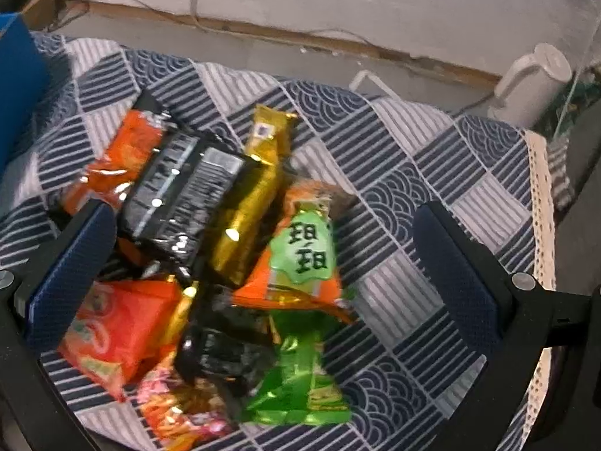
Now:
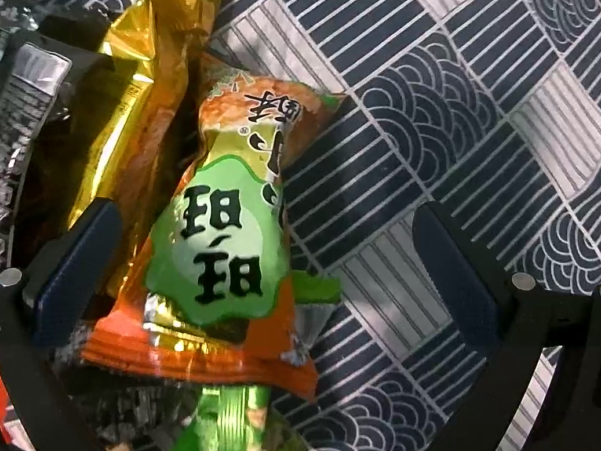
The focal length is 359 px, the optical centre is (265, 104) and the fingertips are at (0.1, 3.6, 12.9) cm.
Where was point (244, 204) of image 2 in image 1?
[318, 230]
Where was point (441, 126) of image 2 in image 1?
[409, 213]
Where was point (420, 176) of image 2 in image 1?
[396, 239]
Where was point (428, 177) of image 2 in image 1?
[401, 240]
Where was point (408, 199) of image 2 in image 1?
[390, 252]
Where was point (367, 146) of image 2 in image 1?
[366, 223]
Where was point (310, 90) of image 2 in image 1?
[340, 189]
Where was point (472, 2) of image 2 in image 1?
[429, 143]
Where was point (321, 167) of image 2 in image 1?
[342, 232]
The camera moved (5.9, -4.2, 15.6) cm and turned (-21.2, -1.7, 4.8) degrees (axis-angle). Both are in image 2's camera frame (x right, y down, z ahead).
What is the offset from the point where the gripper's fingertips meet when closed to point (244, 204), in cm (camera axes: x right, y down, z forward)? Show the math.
In image 1: (318, 230)
Lens distortion: small
With the camera's turn undone = (318, 230) rotated by (21.2, 1.7, -4.8) degrees = (330, 88)
Disparity in y = 88 - 204 = -116 px
Pixels from centre = 88 - 104 = -16 px
Depth = (focal length * move down - pixels from centre * move ahead) / disparity = (359 * (-4.2) - (-16) * 15.6) / (-116) = (-1507.8 - (-249.6)) / (-116) = -1258.2 / (-116) = 10.8 cm
Right of the camera = (x - centre x) * depth / focal length = (244 - 265) * 10.8 / 359 = -0.6 cm
Down from the camera = (y - centre y) * depth / focal length = (204 - 104) * 10.8 / 359 = 3.0 cm
From the fingertips = (right, down, depth) - fingertips = (-0.6, 3.0, 10.8) - (0.1, 3.6, 12.9) = (-0.7, -0.6, -2.1) cm
Would the fingertips close on that exact spot? maybe
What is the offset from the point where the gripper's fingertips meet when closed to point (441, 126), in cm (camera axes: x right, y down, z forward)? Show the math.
In image 1: (409, 213)
Lens distortion: too large to triangulate
Depth by eye ~ 19.1 cm
Right of the camera ~ 10.3 cm
Down from the camera ~ 1.2 cm
From the fingertips = (right, down, depth) - fingertips = (10.3, 1.2, 19.1) - (0.1, 3.6, 12.9) = (10.2, -2.4, 6.2) cm
Would the fingertips close on that exact spot? no
